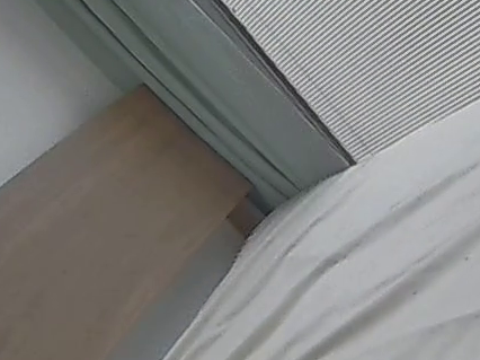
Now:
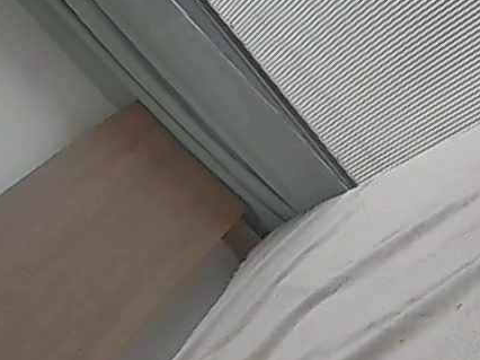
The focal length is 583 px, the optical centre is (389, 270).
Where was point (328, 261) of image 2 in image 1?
[335, 230]
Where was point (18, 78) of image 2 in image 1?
[25, 63]
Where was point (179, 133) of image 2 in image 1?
[184, 114]
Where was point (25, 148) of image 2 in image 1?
[35, 131]
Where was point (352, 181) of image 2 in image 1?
[352, 158]
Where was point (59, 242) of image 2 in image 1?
[71, 220]
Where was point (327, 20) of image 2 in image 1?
[326, 3]
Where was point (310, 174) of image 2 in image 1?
[312, 152]
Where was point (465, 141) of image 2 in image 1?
[463, 115]
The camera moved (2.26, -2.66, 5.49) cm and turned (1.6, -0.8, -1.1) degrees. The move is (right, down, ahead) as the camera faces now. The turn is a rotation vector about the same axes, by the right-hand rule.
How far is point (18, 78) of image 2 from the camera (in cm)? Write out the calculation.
Match in image 1: (25, 63)
Lens distortion: too large to triangulate
Estimated depth ≈ 116.6 cm
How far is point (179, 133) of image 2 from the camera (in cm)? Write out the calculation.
Match in image 1: (184, 114)
Lens distortion: too large to triangulate
Estimated depth ≈ 131.7 cm
